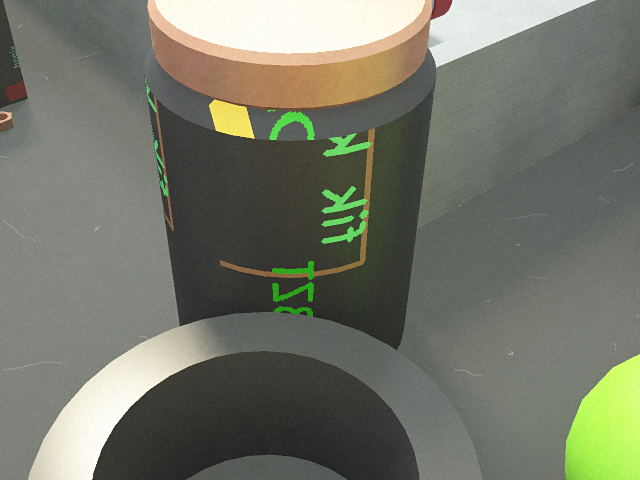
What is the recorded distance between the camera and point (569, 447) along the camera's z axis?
0.209 meters

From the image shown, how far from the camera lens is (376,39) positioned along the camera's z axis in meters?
0.183

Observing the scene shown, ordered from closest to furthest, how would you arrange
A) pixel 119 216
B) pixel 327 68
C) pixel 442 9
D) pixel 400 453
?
1. pixel 327 68
2. pixel 400 453
3. pixel 119 216
4. pixel 442 9

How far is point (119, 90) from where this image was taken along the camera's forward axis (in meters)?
0.410

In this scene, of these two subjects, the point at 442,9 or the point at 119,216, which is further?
the point at 442,9

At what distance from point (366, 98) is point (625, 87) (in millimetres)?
245

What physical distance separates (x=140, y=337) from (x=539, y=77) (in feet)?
0.633

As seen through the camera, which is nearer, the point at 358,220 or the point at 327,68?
the point at 327,68

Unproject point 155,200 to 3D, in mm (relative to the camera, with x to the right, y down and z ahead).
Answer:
(-71, -17, 339)

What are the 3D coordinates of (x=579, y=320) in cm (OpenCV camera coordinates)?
(9.6, 3.0, 28.9)

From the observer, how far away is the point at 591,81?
36.0 cm

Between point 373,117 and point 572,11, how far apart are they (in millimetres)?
168

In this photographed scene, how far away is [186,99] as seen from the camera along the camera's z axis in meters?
0.193

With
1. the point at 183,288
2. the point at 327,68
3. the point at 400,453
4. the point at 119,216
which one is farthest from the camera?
the point at 119,216

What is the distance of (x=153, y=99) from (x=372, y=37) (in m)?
0.059

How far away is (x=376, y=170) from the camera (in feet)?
0.656

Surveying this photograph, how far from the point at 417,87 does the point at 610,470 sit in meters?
0.105

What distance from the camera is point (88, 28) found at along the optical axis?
0.445 meters

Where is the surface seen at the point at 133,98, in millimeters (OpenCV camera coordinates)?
(-96, -73, 404)

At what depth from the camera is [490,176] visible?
34.5 cm

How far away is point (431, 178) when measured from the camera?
0.315 meters

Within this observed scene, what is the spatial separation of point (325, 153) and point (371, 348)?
0.187 feet
